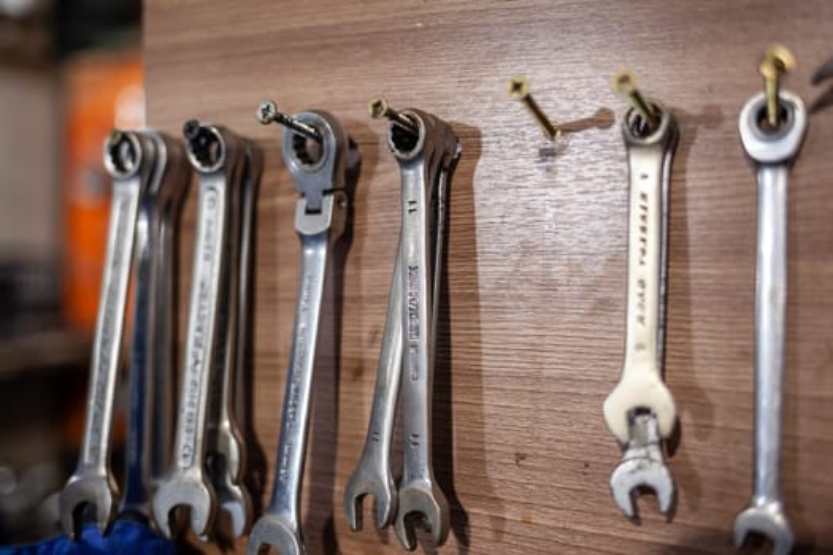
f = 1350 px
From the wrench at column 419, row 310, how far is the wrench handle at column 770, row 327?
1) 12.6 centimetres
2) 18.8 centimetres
1

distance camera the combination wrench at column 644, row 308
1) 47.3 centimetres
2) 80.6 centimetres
1

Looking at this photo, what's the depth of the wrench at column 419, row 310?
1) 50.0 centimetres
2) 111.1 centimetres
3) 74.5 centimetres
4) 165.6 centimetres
1

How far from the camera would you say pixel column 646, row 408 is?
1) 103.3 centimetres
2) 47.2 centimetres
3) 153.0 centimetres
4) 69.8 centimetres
2

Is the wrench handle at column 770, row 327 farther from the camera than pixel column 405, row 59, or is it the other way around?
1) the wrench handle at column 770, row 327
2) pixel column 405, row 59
2

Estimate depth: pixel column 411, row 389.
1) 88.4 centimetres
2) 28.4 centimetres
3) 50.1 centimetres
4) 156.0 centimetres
3

